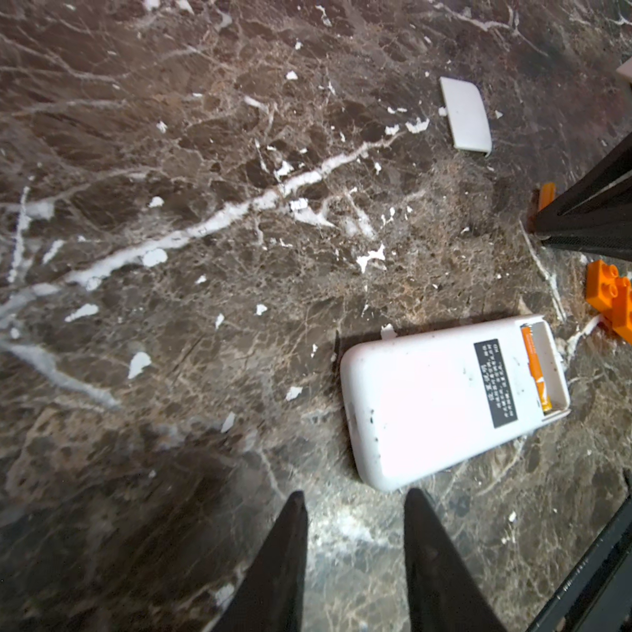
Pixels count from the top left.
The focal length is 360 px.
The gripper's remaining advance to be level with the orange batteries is 9 centimeters.
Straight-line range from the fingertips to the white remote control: 8 centimeters.
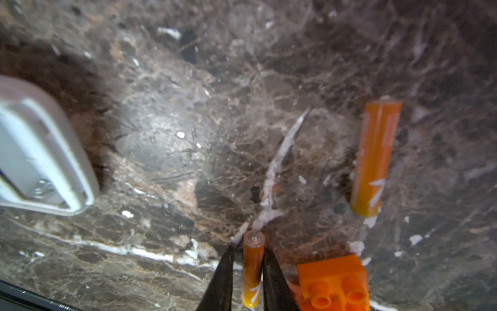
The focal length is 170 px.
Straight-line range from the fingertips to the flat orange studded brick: 5 centimeters.
